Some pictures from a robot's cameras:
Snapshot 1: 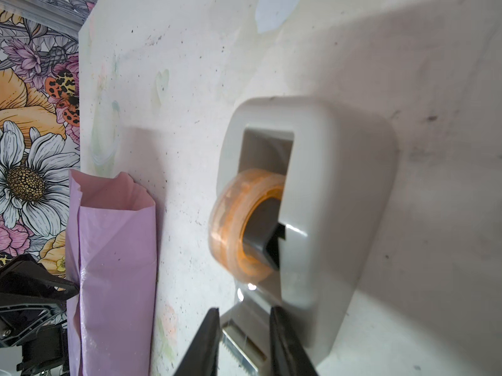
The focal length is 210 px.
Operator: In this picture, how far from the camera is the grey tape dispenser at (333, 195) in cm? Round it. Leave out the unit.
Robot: 6
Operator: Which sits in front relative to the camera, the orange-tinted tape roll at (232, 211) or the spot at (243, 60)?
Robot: orange-tinted tape roll at (232, 211)
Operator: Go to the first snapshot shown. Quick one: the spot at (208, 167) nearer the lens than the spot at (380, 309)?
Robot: no
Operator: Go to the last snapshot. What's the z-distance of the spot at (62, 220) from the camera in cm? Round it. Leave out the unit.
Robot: 70
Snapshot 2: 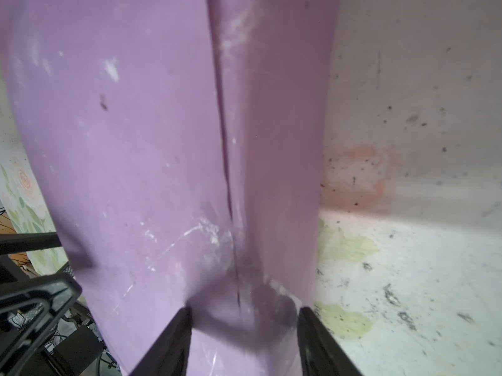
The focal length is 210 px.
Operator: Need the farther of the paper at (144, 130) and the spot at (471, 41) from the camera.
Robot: spot at (471, 41)
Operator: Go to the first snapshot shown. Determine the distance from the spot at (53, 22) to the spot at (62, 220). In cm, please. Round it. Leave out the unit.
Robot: 56
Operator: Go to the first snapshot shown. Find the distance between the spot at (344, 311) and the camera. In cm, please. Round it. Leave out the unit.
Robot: 10
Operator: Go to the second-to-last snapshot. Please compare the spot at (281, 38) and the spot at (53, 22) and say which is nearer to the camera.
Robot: spot at (281, 38)
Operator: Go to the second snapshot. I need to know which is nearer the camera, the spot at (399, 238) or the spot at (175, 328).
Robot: spot at (175, 328)
